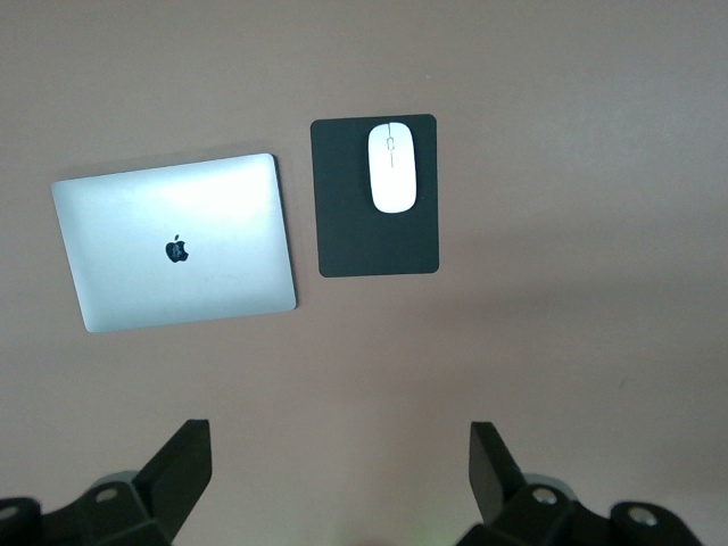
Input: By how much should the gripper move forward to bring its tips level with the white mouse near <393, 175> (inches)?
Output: 16.4 in
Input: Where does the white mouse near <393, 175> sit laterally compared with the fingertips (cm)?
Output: 4.2 cm right
